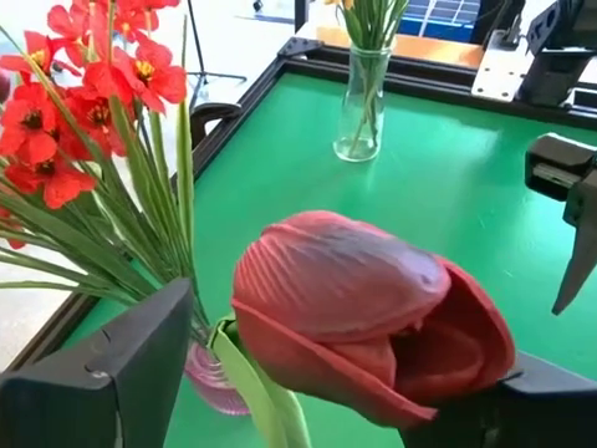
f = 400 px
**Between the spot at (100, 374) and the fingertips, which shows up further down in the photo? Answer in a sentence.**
The spot at (100, 374) is further down in the photo.

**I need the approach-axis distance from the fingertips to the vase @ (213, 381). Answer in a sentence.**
For the fingertips to be even with the vase @ (213, 381), the arm must advance 13.0 cm.

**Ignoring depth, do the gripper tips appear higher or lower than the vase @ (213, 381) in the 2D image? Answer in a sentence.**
The gripper tips are higher in the 2D image.

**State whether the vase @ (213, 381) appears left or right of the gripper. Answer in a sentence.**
With the gripper as reference, the vase @ (213, 381) sits to the left.

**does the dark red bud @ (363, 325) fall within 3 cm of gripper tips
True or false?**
False

